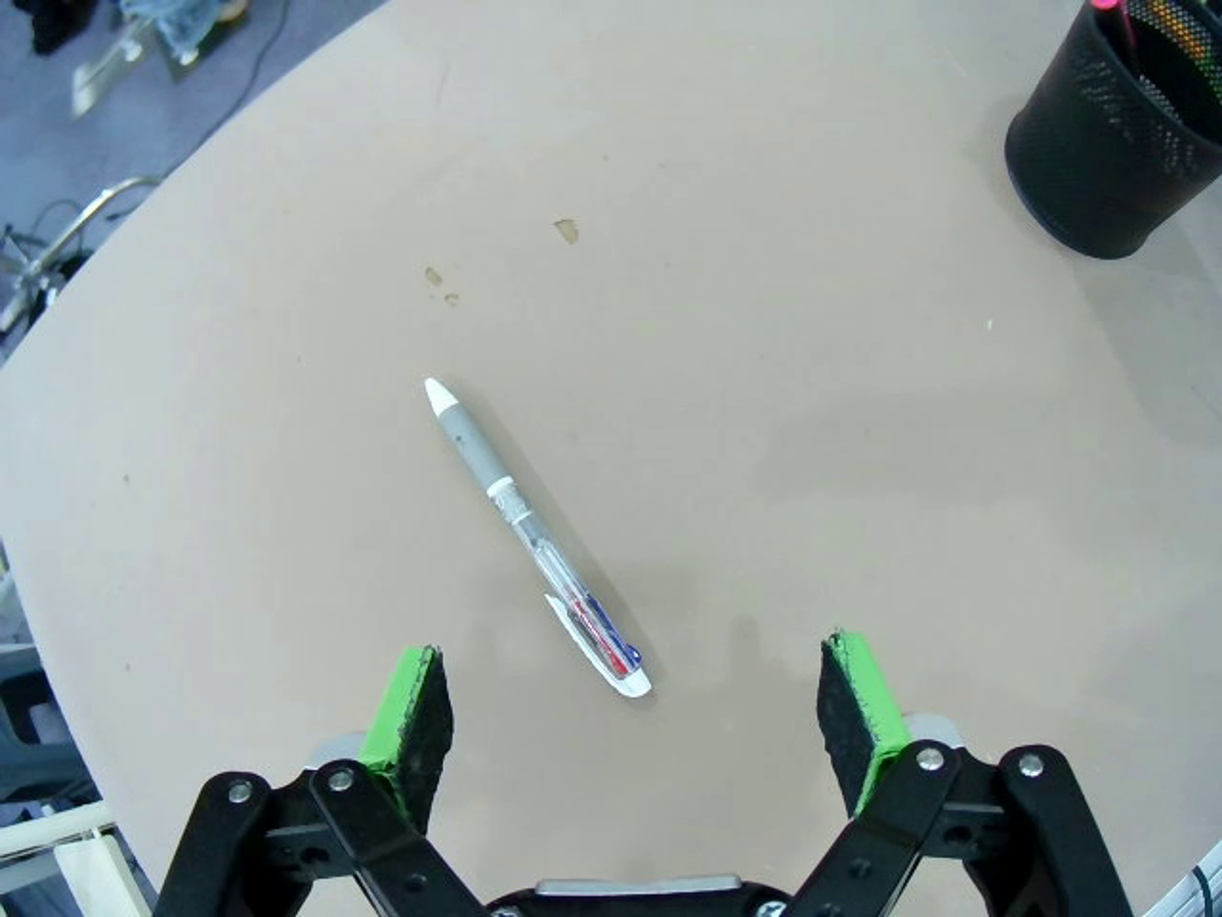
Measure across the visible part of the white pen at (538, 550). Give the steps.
Actual size ≈ 14.2 cm
Edges: (423, 388), (642, 696)
Apparent size = √((642 − 423)² + (696 − 388)²) = 378 px
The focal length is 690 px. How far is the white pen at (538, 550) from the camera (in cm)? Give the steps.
Depth = focal length × actual size / apparent size = 690 × 14.2 / 378 = 25.9 cm
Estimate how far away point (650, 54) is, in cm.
26.7
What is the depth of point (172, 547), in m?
0.275
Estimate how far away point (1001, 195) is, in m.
0.239
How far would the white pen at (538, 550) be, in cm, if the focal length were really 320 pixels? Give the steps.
Depth = focal length × actual size / apparent size = 320 × 14.2 / 378 = 12.0 cm
